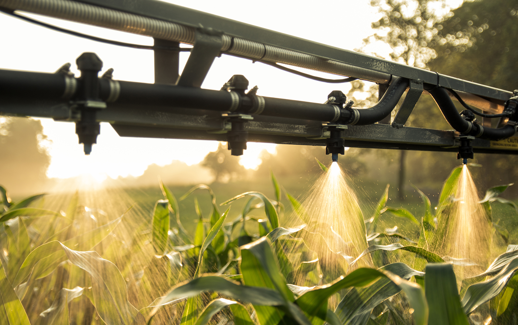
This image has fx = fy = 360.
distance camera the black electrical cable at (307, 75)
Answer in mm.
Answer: About 725 mm from the camera.
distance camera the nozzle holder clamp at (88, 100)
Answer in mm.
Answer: About 459 mm from the camera.
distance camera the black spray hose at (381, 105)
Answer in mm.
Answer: About 740 mm from the camera.
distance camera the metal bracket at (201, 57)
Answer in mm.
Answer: About 532 mm from the camera.
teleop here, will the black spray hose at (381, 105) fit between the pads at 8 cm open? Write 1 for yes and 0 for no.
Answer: 1
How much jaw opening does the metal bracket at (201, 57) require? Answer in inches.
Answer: I'd say 1.4 in.
